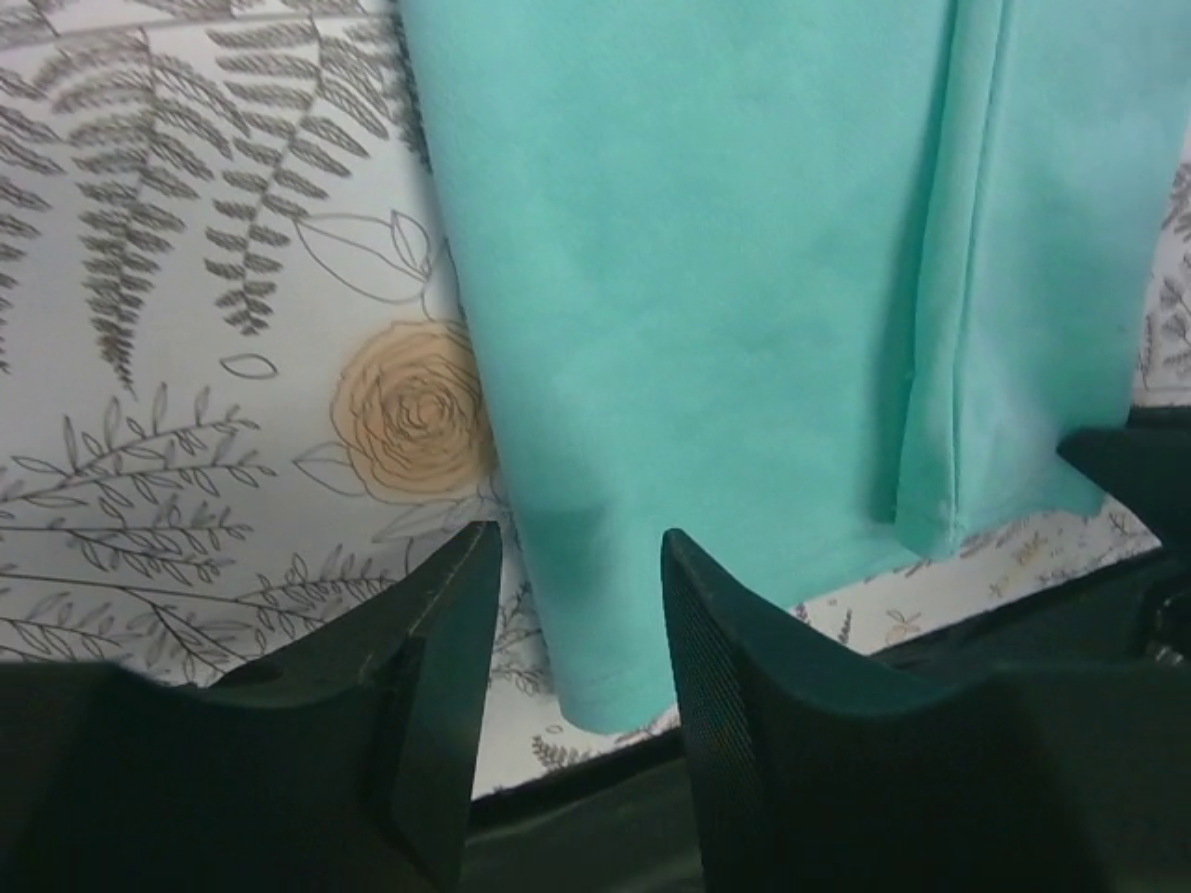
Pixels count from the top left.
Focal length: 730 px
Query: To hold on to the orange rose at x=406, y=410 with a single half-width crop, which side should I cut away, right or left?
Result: right
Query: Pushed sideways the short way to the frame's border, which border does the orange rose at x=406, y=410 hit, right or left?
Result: left
